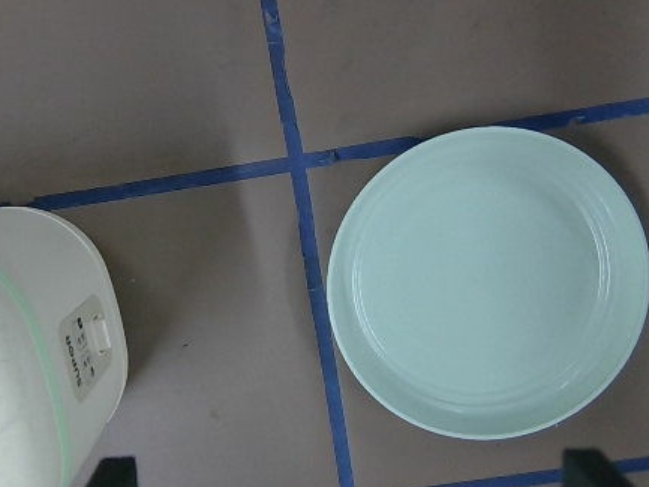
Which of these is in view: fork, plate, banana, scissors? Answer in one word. Plate
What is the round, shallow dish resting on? A brown surface marked with tape
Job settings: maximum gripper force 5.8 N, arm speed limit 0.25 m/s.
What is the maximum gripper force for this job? The maximum gripper force is 5.8 N.
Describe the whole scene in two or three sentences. A brownish-grey surface is divided into sections by strips of blue tape. A pale, round plate lies on the right, and part of a white, rounded object with a small labelled panel shows at the left edge. Two dark gripper tips are visible along the bottom.
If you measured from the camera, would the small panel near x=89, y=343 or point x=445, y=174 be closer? The small panel near x=89, y=343.
